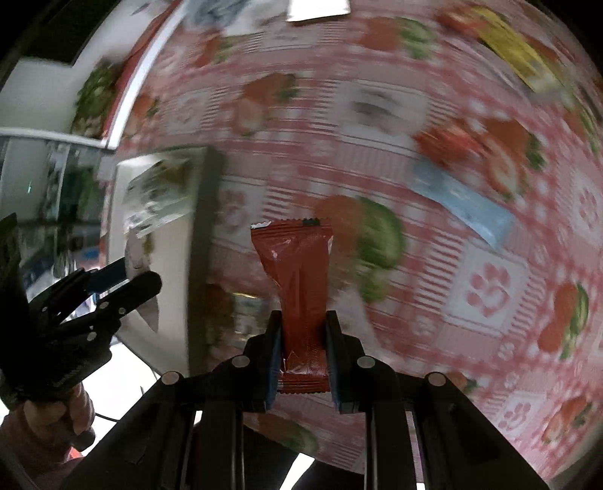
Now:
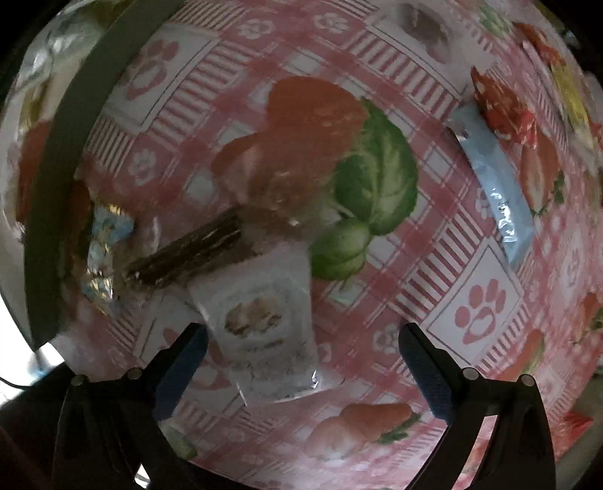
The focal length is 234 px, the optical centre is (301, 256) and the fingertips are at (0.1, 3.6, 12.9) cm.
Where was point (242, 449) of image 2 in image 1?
[352, 431]
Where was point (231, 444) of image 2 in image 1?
[344, 428]
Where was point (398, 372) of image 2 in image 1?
[438, 347]
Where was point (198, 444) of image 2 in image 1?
[319, 435]
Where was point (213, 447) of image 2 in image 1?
[330, 435]
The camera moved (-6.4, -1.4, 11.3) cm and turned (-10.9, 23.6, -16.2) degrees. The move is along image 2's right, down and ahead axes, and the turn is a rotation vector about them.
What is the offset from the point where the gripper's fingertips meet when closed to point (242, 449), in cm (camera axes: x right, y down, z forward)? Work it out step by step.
In image 1: (352, 431)
Lens distortion: too large to triangulate
Depth by eye ≈ 13.8 cm
Right of the camera ≈ -4.8 cm
Down from the camera ≈ 15.9 cm
From the fingertips = (right, down, depth) − fingertips = (-4.8, 15.9, 13.8) − (0.1, 3.6, 12.9) = (-4.9, 12.3, 0.9) cm
Is that point where the fingertips would close? no
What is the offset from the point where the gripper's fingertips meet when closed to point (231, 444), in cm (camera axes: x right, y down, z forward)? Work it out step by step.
In image 1: (344, 428)
Lens distortion: too large to triangulate
Depth by eye ≈ 13.6 cm
Right of the camera ≈ -5.6 cm
Down from the camera ≈ 15.1 cm
From the fingertips = (right, down, depth) − fingertips = (-5.6, 15.1, 13.6) − (0.1, 3.6, 12.9) = (-5.7, 11.5, 0.7) cm
Is that point where the fingertips would close? no
